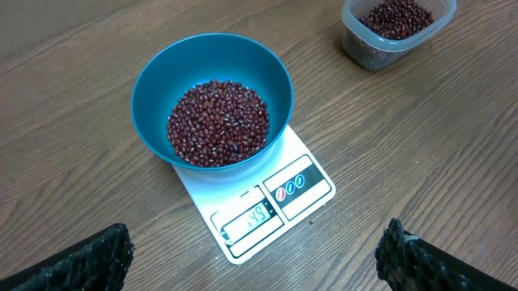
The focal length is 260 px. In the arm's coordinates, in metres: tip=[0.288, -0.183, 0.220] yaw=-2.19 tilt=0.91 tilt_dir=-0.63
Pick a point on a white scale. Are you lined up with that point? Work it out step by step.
White scale: at (252, 201)
Spot straight below the gripper: (256, 262)
Offset right in the picture: about -0.005 m
Offset up in the picture: about 0.065 m
Picture right, in the arm's axes = (cos(yaw), sin(yaw)) = (cos(-2.19), sin(-2.19)) = (-0.580, -0.814)
Picture up, in the arm's axes = (-sin(yaw), cos(yaw)) = (0.814, -0.580)
Move = offset right * picture right + offset up * picture up = -0.005 * (-0.580, -0.814) + 0.065 * (0.814, -0.580) = (0.056, -0.034) m
Target = tip + move = (0.288, -0.183) + (0.056, -0.034) = (0.344, -0.217) m
Distance to move = sqrt(0.056^2 + (-0.034)^2) = 0.066 m
Lined up (within 0.02 m)? 0.066 >= 0.02, so no
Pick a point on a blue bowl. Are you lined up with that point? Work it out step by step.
Blue bowl: at (223, 56)
Spot straight below the gripper: (256, 262)
Offset right in the picture: about -0.044 m
Offset up in the picture: about 0.230 m
Picture right, in the arm's axes = (cos(yaw), sin(yaw)) = (cos(-2.19), sin(-2.19)) = (-0.580, -0.814)
Picture up, in the arm's axes = (-sin(yaw), cos(yaw)) = (0.814, -0.580)
Move = offset right * picture right + offset up * picture up = -0.044 * (-0.580, -0.814) + 0.230 * (0.814, -0.580) = (0.213, -0.098) m
Target = tip + move = (0.288, -0.183) + (0.213, -0.098) = (0.501, -0.281) m
Distance to move = sqrt(0.213^2 + (-0.098)^2) = 0.234 m
Lined up (within 0.02 m)? 0.234 >= 0.02, so no
